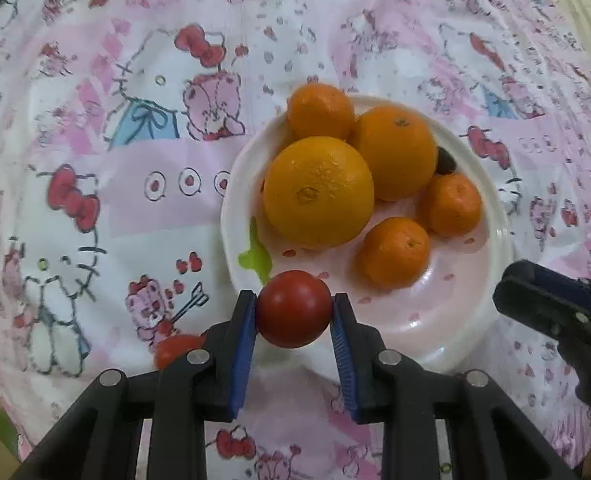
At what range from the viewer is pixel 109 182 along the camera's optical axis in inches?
6.33

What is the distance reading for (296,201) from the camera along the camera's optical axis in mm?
147

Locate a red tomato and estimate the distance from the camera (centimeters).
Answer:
(294, 315), 10.8 centimeters

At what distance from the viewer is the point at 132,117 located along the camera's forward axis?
17.2 cm

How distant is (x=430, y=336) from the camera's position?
0.17 metres

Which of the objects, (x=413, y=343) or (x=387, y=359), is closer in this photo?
(x=387, y=359)

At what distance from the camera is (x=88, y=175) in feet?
0.52

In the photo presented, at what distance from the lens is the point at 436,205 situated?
0.18 metres

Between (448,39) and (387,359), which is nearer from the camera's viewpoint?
(387,359)

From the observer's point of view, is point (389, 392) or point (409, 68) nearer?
point (389, 392)

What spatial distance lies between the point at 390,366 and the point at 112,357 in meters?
0.15

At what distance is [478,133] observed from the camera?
21.4 centimetres

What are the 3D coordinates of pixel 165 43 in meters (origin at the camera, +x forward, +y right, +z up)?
(0.194, -0.111, 0.166)

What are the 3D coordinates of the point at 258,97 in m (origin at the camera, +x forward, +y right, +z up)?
(0.195, -0.026, 0.102)

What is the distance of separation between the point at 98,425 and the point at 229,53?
0.801 ft

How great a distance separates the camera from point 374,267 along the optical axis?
164 millimetres

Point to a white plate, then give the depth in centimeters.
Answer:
(494, 225), 18.4 centimeters

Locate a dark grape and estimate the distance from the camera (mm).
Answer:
(446, 162), 187 mm

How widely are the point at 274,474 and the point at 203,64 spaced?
0.29 m

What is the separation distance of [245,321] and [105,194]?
13.2cm
